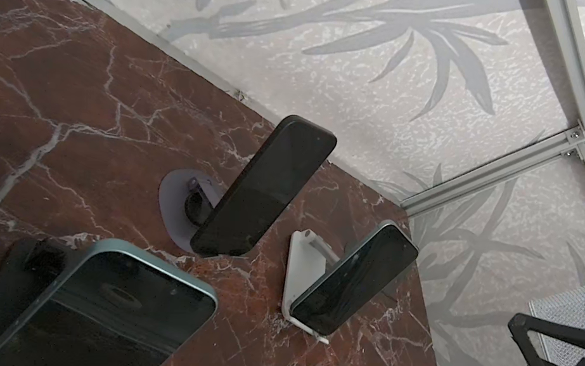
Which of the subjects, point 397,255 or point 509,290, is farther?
point 509,290

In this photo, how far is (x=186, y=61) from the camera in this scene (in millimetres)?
546

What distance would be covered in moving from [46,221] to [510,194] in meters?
0.766

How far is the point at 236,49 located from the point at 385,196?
0.437 metres

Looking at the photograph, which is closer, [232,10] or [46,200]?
[46,200]

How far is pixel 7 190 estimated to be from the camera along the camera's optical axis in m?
0.325

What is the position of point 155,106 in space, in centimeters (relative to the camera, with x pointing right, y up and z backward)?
(-13.4, 7.2, -45.5)

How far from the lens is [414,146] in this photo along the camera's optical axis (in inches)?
29.81

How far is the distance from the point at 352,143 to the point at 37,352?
585 mm

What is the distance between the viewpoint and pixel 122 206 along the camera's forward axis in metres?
0.386

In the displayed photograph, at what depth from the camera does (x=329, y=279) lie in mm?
454

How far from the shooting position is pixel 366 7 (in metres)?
0.509

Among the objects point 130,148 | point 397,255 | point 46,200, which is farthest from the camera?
point 397,255

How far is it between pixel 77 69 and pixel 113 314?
260 mm

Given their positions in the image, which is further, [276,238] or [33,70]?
[276,238]

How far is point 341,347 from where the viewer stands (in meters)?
0.546

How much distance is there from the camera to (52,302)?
20.4cm

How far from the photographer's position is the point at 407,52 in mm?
571

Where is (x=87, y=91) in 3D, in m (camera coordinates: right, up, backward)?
(-0.175, 0.075, -0.403)

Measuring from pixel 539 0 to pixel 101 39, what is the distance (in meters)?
0.505

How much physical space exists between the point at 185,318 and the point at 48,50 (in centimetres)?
27.4

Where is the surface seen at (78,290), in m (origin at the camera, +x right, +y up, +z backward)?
(-0.092, -0.045, -0.204)

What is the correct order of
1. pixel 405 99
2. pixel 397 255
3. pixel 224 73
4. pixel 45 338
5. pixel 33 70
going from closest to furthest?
pixel 45 338 → pixel 33 70 → pixel 397 255 → pixel 224 73 → pixel 405 99
